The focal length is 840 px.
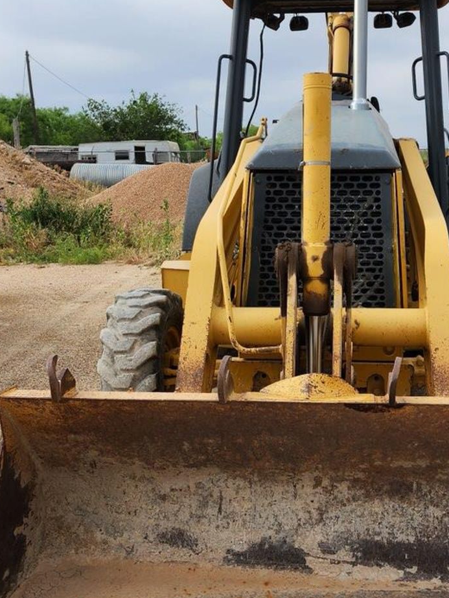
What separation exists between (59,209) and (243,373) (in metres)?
13.1

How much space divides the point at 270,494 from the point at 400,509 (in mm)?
425

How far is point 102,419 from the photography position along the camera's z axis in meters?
2.77

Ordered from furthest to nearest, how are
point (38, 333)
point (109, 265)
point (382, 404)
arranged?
1. point (109, 265)
2. point (38, 333)
3. point (382, 404)

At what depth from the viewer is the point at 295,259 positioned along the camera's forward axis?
3.18 metres

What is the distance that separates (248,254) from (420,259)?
79 cm

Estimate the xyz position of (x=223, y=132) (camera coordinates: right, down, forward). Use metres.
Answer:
(0.00, -0.91, 4.66)

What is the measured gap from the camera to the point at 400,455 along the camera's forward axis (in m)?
2.65

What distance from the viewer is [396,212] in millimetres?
3754

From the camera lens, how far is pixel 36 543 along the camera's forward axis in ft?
9.13

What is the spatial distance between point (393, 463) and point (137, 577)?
90 centimetres

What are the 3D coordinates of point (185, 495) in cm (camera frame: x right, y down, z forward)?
(-13, 65, 279)

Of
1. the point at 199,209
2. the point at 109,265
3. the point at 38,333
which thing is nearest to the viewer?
the point at 199,209

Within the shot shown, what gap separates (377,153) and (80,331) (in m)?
4.96

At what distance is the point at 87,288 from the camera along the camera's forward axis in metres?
11.3

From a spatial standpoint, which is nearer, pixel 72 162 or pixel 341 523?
pixel 341 523

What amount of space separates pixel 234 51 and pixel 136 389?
2.02 m

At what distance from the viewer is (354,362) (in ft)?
12.0

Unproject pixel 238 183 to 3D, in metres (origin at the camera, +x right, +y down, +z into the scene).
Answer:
(0.07, -0.54, 3.99)

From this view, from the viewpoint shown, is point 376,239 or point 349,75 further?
point 349,75

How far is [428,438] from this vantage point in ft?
8.55

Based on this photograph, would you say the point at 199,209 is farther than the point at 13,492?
Yes

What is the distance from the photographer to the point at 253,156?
3880 mm
